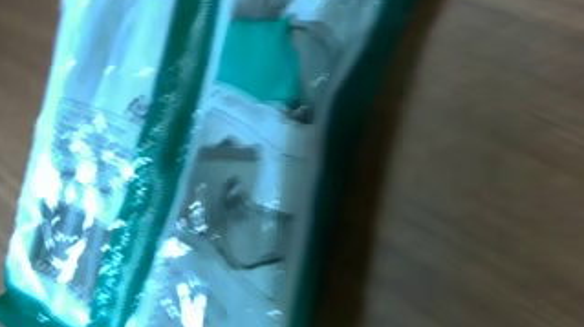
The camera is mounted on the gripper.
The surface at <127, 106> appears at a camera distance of 20 centimetres.
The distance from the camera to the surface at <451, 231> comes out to 15 centimetres.
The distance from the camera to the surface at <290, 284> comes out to 16 centimetres.
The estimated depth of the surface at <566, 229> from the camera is 13 centimetres.
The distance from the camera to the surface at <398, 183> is 16 centimetres.
